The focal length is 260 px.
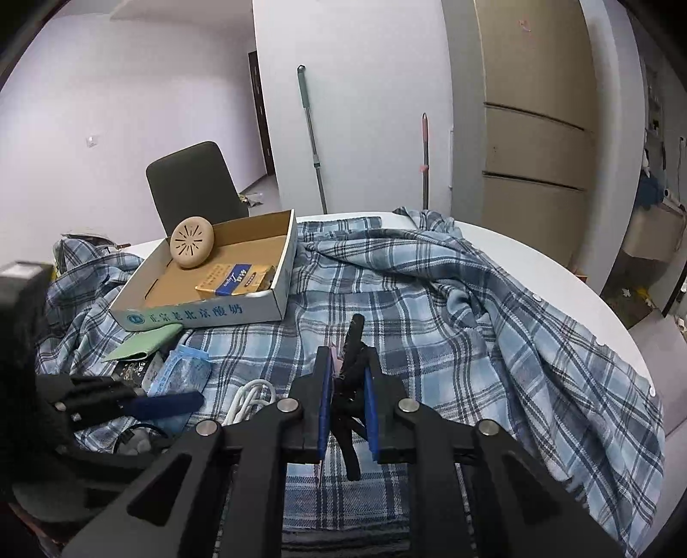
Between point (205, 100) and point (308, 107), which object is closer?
point (308, 107)

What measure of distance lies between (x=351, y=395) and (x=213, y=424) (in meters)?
0.06

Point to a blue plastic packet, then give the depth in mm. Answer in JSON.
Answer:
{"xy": [180, 374], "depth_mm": 180}

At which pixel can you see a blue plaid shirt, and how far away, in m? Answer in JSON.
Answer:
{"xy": [451, 301], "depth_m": 0.218}

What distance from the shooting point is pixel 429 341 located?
218mm

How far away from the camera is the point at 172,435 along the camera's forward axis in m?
0.15

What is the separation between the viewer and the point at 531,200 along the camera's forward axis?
2.482 ft

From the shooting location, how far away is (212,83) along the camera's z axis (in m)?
2.15

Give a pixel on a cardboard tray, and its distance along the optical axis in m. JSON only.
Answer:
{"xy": [275, 301], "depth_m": 0.236}

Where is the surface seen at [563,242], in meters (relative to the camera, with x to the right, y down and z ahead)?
(0.946, -0.191, 0.826)

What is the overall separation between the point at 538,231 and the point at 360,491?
109.6 centimetres

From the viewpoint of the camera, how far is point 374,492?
124mm

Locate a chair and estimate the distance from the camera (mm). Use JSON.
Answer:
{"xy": [189, 180], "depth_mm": 917}

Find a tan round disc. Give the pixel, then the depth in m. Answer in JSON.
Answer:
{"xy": [192, 241], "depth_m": 0.354}

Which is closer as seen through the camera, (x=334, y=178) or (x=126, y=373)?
(x=126, y=373)

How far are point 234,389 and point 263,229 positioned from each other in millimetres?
260

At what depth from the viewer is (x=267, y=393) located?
192mm

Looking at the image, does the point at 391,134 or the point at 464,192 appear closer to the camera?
the point at 464,192

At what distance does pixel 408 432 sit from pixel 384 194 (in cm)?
140.2

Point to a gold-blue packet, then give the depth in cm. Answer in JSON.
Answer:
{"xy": [236, 277], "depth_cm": 29.0}

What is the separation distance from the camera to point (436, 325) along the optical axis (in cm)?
23.4

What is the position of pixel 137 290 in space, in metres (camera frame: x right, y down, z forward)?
(-0.297, 0.005, 0.297)

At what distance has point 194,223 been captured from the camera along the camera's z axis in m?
0.36
